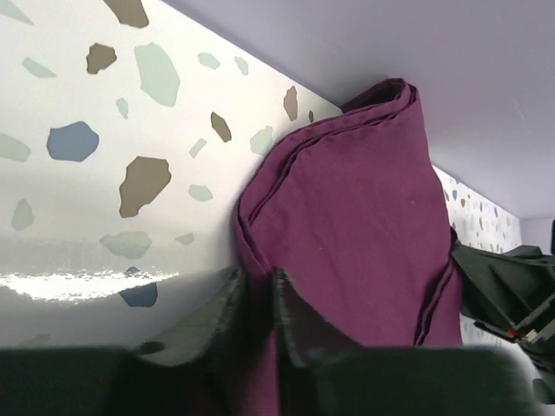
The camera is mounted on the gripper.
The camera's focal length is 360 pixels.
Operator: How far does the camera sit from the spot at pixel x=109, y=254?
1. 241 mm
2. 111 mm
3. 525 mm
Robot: 2.
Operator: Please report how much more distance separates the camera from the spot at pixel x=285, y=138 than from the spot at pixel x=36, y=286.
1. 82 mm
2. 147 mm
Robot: 1.
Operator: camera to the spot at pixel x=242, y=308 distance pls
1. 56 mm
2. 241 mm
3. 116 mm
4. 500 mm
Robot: 3.
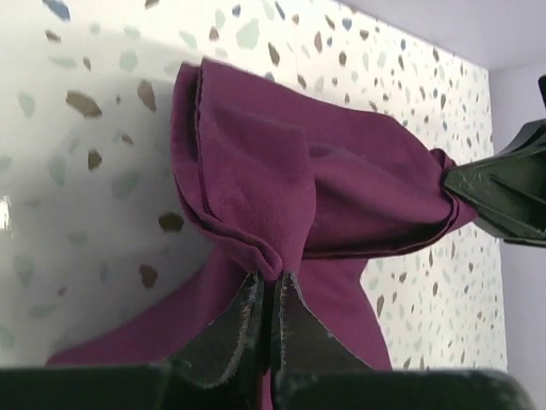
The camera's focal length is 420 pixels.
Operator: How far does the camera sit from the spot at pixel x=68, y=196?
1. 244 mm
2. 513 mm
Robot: 1.
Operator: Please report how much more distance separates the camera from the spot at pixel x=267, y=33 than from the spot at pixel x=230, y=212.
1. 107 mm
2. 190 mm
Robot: 2.
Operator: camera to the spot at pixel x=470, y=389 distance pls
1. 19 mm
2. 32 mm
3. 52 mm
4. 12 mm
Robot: 2.
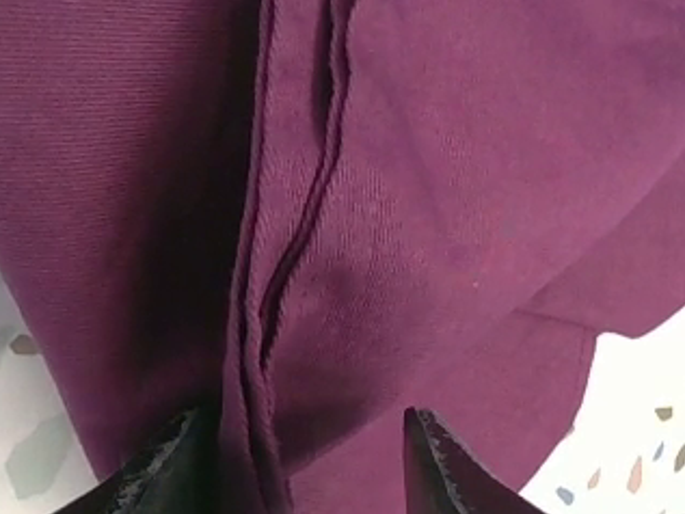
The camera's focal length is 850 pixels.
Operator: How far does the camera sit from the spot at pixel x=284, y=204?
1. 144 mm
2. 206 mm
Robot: 1.
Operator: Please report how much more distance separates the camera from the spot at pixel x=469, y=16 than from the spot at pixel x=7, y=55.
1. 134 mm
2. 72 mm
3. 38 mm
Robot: 3.
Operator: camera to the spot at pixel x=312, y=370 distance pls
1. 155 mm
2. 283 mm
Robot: 1.
